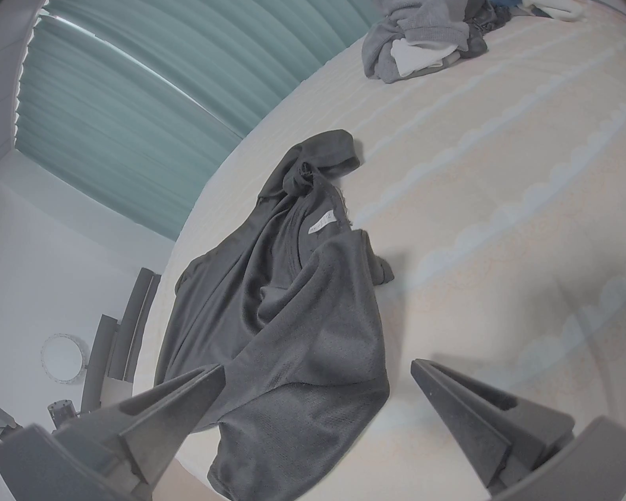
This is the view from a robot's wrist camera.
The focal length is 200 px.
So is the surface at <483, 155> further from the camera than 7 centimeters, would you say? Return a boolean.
true

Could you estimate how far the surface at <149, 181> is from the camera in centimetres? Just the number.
162.1

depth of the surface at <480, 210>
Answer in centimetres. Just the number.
10.9

